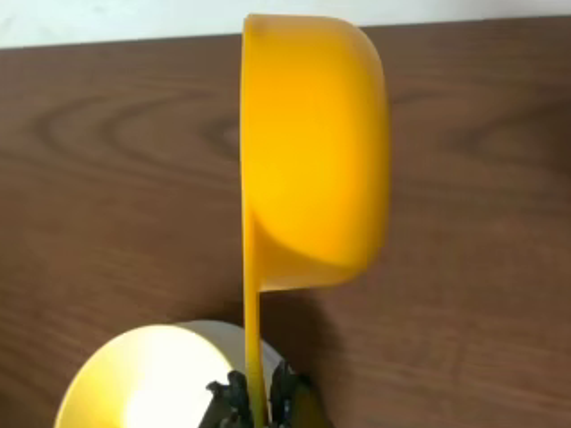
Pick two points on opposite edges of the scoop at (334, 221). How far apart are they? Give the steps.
True size ≈ 2.6 cm
Edge pixels: (242, 221), (385, 221)
Size in the image = 385 − 242 = 143 px
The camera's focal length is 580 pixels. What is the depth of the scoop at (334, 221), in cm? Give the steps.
Depth = focal length × true size ÷ size in the image = 580 × 2.6 ÷ 143 = 10.5 cm
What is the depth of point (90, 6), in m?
0.544
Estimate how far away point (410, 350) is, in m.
0.351
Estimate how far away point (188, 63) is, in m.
0.529
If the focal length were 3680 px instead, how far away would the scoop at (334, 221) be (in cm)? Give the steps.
Depth = focal length × true size ÷ size in the image = 3680 × 2.6 ÷ 143 = 66.9 cm
